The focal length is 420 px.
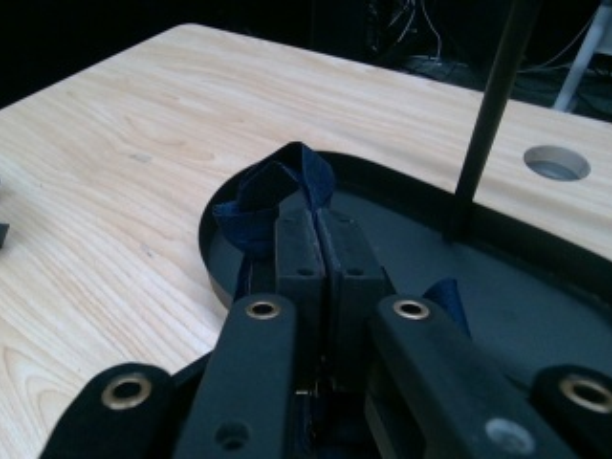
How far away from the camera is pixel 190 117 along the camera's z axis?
1.433 feet

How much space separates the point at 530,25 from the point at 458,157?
0.186m

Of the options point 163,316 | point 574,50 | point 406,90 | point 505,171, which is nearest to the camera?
point 163,316

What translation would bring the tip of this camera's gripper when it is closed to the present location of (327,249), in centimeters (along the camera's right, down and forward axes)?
(0.3, -0.2, -2.1)

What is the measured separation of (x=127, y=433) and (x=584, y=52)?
1708 mm

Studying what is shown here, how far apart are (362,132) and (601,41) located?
4.510ft

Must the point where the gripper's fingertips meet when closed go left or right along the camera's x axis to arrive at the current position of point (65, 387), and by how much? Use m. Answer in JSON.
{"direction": "left", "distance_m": 0.142}

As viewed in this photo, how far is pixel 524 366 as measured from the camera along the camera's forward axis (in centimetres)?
23.5

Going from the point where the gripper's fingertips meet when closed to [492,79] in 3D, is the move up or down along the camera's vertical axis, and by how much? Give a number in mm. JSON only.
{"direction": "up", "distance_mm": 82}

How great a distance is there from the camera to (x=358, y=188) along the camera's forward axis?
1.109 ft

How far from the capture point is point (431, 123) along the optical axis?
1.342 feet

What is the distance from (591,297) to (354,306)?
0.245 metres

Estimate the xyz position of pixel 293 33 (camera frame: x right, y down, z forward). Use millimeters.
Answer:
(-43, -664, 1404)

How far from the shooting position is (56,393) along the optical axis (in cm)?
23.1

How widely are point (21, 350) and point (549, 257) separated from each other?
1.106ft

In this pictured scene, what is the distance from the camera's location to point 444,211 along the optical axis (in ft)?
0.967

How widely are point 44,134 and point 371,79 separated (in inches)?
14.42

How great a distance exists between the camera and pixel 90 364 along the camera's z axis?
0.799ft

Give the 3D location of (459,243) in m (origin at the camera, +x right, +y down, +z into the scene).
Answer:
(0.107, 0.010, 0.296)

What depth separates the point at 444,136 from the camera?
39.3 centimetres

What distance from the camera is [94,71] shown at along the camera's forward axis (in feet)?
1.739

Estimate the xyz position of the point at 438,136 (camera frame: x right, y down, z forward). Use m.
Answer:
(0.122, -0.086, 0.394)

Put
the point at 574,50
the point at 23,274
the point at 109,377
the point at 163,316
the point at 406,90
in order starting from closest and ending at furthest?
the point at 109,377, the point at 163,316, the point at 23,274, the point at 406,90, the point at 574,50

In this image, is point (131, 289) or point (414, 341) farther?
point (131, 289)

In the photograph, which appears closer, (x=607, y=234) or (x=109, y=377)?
(x=109, y=377)

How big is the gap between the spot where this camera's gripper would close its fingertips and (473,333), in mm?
175

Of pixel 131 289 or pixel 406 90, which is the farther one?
pixel 406 90
